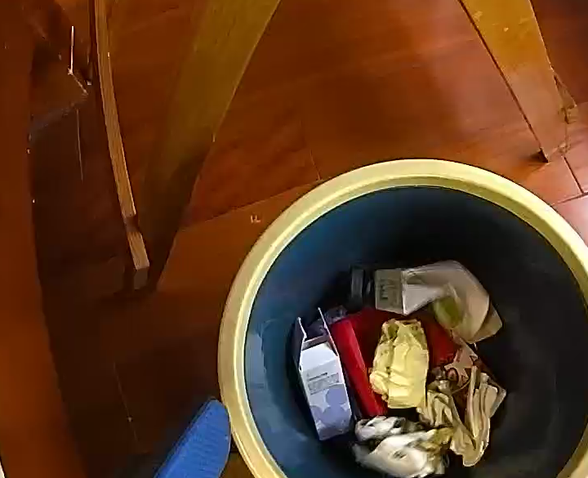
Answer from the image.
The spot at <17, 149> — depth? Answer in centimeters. 46.1 centimeters
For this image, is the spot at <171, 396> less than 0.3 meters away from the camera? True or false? False
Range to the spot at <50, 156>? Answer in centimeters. 63.7 centimeters
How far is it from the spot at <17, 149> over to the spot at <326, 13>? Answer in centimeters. 43.7 centimeters
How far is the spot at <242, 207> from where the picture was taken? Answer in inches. 22.8 inches
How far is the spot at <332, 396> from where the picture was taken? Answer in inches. 15.5 inches
